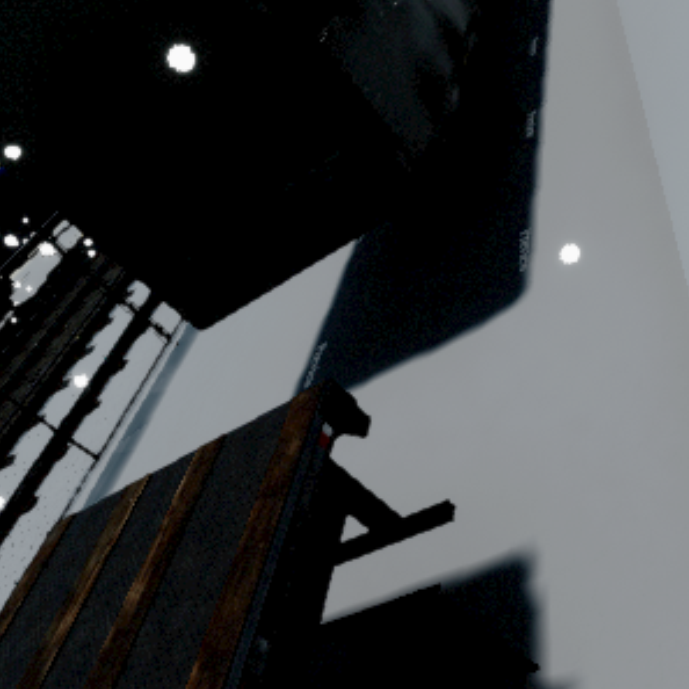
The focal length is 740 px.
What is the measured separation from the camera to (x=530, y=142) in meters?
7.75

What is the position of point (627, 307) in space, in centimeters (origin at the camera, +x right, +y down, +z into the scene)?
(191, -25, 472)

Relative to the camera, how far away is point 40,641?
3598 millimetres

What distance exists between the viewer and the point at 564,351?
4910 millimetres

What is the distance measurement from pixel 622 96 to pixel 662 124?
210 centimetres

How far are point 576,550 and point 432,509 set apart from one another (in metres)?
0.78

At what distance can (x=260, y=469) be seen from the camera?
3.22 m

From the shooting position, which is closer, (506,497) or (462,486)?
(506,497)

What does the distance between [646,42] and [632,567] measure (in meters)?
4.91

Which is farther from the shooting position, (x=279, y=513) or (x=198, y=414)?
(x=198, y=414)

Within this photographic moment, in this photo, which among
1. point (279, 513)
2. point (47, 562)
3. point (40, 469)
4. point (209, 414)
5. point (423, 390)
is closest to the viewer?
point (279, 513)

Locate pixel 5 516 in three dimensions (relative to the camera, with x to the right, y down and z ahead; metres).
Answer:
(-3.61, 1.87, 9.23)

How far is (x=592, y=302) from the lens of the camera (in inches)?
198

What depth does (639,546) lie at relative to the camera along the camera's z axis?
348 cm

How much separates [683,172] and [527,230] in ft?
6.80

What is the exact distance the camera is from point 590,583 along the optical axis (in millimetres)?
3559

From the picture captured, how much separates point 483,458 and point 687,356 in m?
1.47

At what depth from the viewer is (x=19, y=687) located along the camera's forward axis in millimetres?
3388

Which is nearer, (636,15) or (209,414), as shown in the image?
(636,15)

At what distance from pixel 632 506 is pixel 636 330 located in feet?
4.27

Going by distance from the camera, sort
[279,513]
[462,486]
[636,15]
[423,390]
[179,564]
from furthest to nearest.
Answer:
[636,15]
[423,390]
[462,486]
[179,564]
[279,513]

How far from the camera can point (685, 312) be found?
4.29 m

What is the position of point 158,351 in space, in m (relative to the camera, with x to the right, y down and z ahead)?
(-2.34, 0.06, 10.56)
